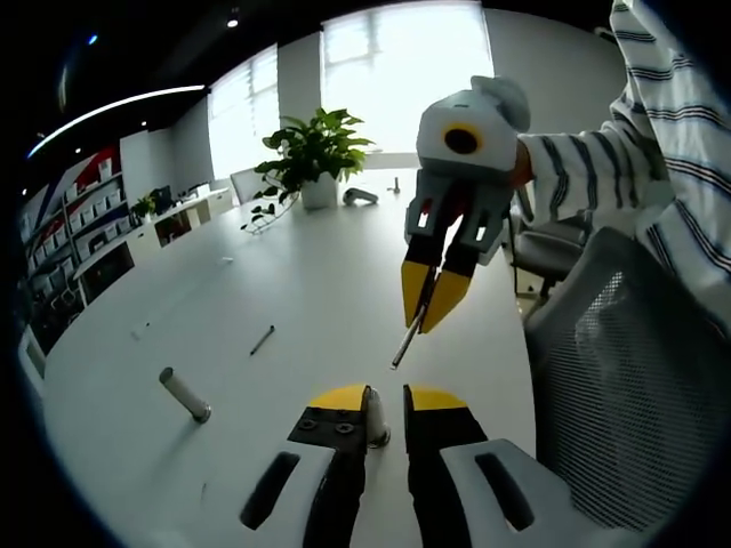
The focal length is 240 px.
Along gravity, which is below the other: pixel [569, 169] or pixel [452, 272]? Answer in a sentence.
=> It's pixel [452, 272].
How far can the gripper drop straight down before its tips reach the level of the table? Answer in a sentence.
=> The tips are 86 millimetres up.
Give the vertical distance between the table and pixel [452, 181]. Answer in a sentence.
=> It's 168 millimetres up.
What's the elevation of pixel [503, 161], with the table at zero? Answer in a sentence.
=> It's 189 millimetres up.
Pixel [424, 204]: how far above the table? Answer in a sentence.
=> It's 150 millimetres up.
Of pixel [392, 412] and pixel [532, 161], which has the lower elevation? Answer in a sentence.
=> Pixel [392, 412] is lower.
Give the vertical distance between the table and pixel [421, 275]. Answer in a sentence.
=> Its height is 110 millimetres.
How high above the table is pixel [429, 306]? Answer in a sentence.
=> It's 94 millimetres up.
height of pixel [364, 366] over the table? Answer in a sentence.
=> It's 0 millimetres up.
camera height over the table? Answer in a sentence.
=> The camera is at 197 millimetres.
